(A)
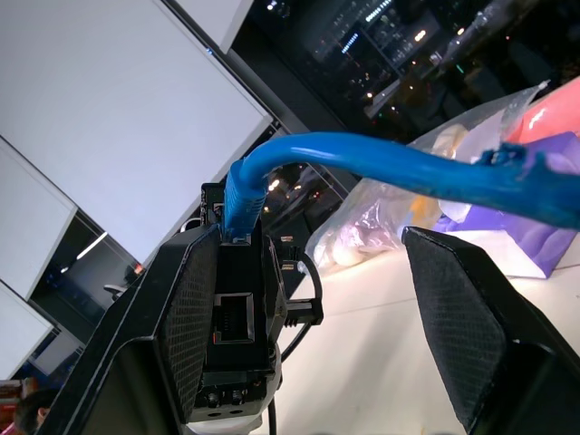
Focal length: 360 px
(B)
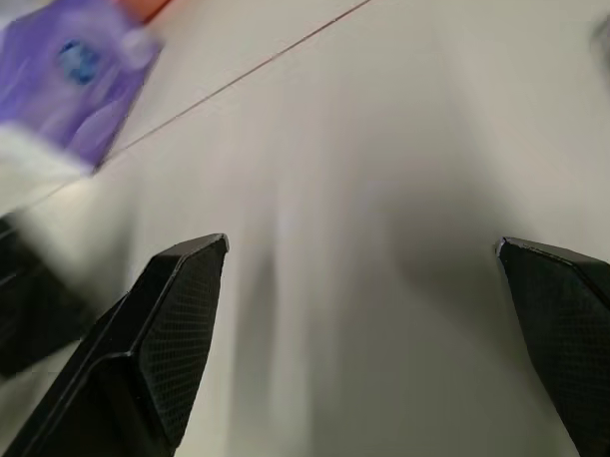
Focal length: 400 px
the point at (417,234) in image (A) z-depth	0.094m
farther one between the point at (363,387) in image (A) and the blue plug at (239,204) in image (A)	The point at (363,387) in image (A)
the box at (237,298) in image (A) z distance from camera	0.131m
